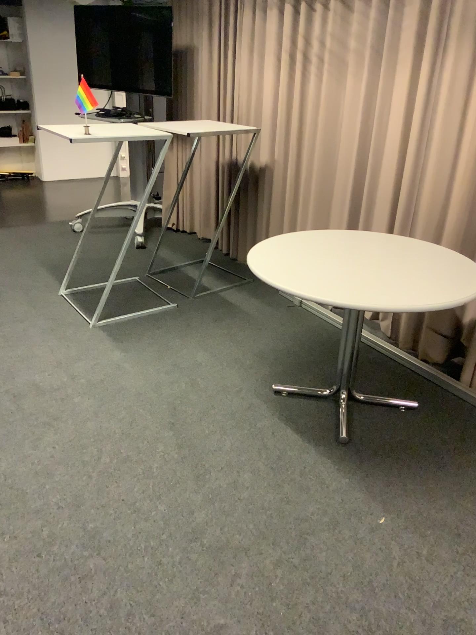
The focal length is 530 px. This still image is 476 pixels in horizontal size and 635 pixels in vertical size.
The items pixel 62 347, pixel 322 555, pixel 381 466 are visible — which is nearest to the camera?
pixel 322 555

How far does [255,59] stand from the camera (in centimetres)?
369

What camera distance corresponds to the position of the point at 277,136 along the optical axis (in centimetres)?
364

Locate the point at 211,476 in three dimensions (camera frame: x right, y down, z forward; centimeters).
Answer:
(-10, 65, 206)

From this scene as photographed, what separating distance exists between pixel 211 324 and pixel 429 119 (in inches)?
65.8

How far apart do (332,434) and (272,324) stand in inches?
43.3

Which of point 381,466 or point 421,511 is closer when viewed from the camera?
point 421,511

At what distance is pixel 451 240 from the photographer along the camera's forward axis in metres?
2.69

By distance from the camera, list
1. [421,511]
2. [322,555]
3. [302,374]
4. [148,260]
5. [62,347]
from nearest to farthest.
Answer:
[322,555]
[421,511]
[302,374]
[62,347]
[148,260]

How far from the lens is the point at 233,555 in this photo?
1729 mm

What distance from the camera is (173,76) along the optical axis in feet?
14.1

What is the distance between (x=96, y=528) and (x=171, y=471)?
37 centimetres

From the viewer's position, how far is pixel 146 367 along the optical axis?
280 centimetres

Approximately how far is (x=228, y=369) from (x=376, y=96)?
1.68 metres

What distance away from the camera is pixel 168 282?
3.89 metres

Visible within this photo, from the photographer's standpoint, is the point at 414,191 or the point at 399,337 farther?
the point at 399,337

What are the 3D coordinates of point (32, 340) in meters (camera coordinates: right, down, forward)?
(-1.18, 0.17, 3.03)

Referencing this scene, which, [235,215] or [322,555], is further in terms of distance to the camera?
[235,215]

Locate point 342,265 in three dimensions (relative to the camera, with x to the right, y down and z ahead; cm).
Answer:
(44, -19, 221)

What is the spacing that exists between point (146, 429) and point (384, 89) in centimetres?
213

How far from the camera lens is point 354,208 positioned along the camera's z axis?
3205 mm

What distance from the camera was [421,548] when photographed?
1781 mm

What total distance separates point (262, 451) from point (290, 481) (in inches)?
8.0
